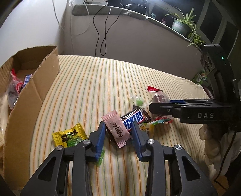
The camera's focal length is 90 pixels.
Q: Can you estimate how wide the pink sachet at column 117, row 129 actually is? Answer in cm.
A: about 2.0 cm
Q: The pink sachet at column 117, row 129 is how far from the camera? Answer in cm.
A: about 11.3 cm
